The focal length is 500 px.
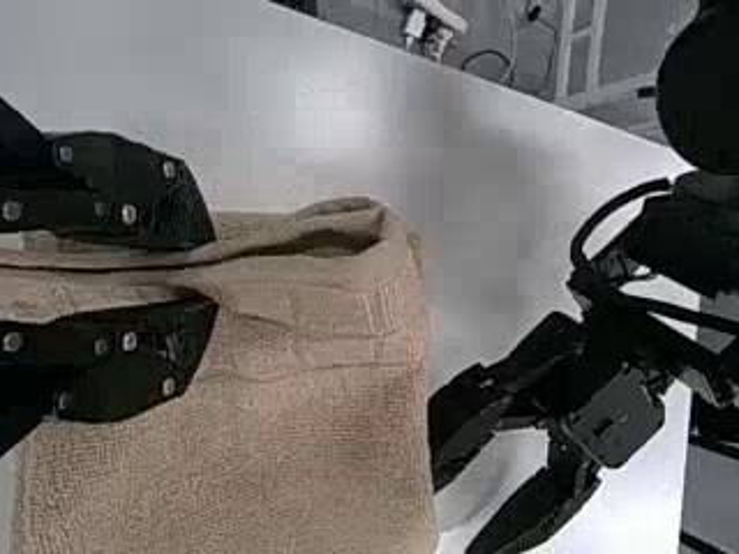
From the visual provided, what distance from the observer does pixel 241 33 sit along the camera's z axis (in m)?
0.255

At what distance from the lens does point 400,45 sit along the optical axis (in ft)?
4.013

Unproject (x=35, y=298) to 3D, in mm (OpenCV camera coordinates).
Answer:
(-130, 9, 199)

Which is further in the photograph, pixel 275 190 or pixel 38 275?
pixel 275 190

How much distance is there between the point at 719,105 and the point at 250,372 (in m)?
0.237

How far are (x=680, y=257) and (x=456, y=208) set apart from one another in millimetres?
131

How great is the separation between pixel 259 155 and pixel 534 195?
0.200m

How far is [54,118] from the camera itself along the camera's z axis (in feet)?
0.720

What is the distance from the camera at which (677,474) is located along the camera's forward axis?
1.491 ft

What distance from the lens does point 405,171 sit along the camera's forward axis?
0.305 meters

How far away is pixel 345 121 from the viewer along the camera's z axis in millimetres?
284

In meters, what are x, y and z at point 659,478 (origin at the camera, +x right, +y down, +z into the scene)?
(0.262, 0.183, 0.442)

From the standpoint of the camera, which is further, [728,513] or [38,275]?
[728,513]

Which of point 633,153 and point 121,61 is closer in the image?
point 121,61

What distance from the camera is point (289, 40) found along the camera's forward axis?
0.267 m

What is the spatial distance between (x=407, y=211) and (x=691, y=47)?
16.2cm

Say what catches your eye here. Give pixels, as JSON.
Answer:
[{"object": "towel", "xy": [271, 451]}]

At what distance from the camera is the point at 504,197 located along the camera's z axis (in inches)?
13.51
